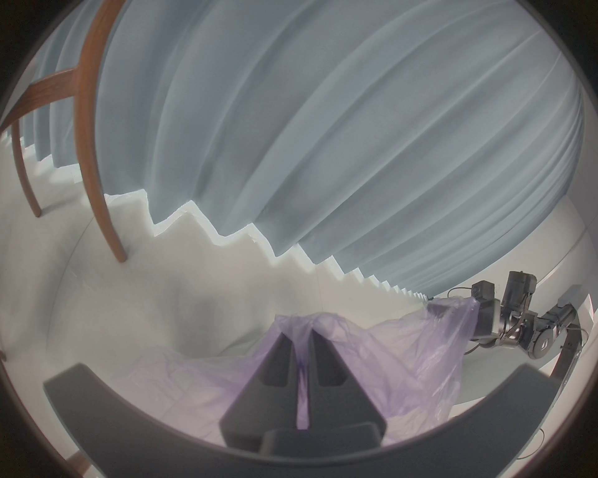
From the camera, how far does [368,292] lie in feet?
2.743

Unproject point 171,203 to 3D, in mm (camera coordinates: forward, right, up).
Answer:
(344, -327, 93)

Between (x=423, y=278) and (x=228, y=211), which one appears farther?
(x=423, y=278)

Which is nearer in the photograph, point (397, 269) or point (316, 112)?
point (316, 112)

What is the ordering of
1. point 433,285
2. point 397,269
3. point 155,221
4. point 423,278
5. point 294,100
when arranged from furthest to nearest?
point 433,285, point 423,278, point 397,269, point 155,221, point 294,100

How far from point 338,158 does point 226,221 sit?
322 millimetres

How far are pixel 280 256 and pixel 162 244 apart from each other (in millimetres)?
382

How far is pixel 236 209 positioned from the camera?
0.379 m

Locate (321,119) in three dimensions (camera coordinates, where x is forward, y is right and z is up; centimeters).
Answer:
(26.0, 4.3, 22.5)

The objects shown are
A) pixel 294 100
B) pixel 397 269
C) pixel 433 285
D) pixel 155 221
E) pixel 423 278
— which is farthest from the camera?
pixel 433 285

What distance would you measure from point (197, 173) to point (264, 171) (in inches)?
8.37

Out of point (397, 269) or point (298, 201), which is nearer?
point (298, 201)

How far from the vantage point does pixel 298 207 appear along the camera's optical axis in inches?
17.09

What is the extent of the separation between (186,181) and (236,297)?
1.094 feet

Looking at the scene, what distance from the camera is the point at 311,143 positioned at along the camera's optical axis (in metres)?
0.323

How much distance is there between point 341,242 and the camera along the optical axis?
548 mm

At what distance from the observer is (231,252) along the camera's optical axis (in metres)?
0.475

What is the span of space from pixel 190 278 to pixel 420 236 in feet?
2.757

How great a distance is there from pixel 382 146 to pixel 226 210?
1.279ft

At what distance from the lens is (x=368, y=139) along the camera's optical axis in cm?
28.7

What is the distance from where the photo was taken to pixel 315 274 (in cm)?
65.4

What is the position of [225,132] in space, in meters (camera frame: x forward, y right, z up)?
(0.283, -0.154, 0.224)

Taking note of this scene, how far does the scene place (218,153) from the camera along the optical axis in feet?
1.049
